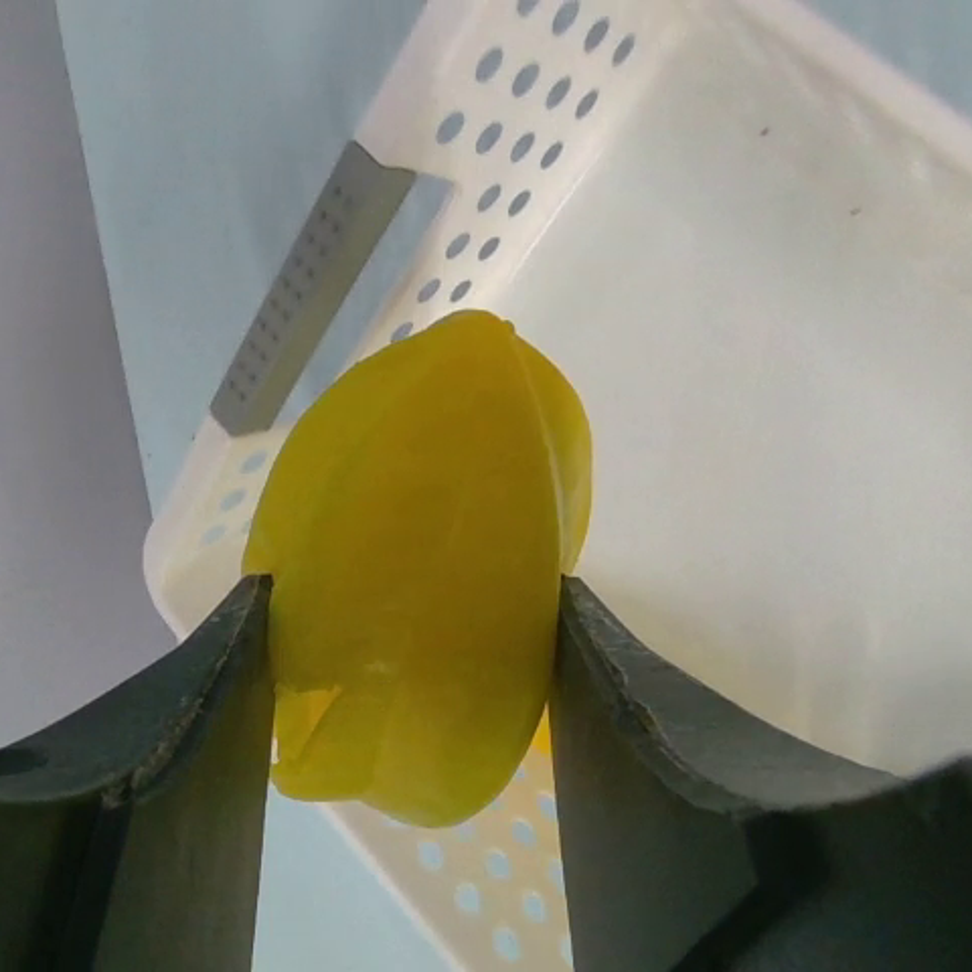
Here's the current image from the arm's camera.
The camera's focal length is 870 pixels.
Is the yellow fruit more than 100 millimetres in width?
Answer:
No
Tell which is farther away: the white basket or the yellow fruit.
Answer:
The white basket
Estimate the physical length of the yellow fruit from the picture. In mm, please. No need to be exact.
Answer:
78 millimetres
